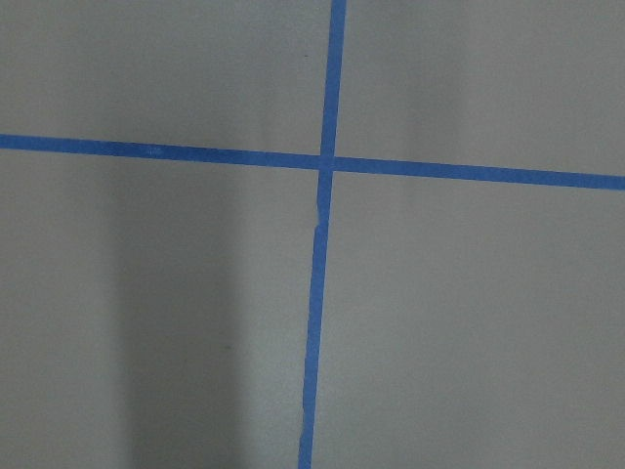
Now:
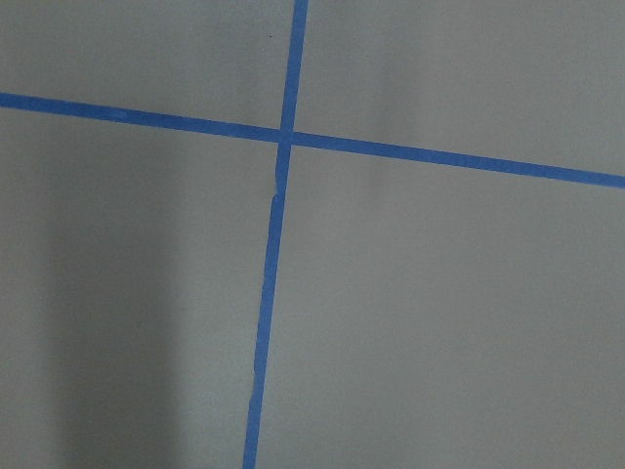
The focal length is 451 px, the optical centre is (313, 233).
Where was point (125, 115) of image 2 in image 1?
[160, 151]
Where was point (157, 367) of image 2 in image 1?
[205, 404]
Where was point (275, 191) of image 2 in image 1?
[318, 221]
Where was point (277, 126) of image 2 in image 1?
[317, 152]
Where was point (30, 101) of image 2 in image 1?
[67, 142]
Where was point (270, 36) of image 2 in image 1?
[306, 56]
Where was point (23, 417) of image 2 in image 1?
[80, 452]
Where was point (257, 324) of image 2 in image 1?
[304, 359]
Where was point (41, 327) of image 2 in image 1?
[91, 366]
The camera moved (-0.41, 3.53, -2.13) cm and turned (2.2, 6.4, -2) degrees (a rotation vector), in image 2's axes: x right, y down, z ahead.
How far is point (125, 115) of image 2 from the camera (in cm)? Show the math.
In image 1: (160, 151)
Lens distortion: small
With the camera's turn undone = (160, 151) rotated by (-2.2, -6.4, 2) degrees = (105, 159)
Disparity in y = 159 - 115 = 44 px
Pixels from centre = 159 - 233 = -74 px
Depth = (focal length · move down - pixels from centre · move ahead) / disparity = (451 · 3.53 - (-74) · (-2.13)) / 44 = (1592.03 - 157.62) / 44 = 1434.41 / 44 = 32.6 cm
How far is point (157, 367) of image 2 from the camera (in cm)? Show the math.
In image 1: (205, 404)
Lens distortion: small
With the camera's turn undone = (205, 404) rotated by (-2.2, -6.4, 2) degrees = (141, 426)
Disparity in y = 426 - 367 = 59 px
Pixels from centre = 426 - 233 = 193 px
Depth = (focal length · move down - pixels from centre · move ahead) / disparity = (451 · 3.53 - 193 · (-2.13)) / 59 = (1592.03 - (-411.09)) / 59 = 2003.12 / 59 = 34.0 cm
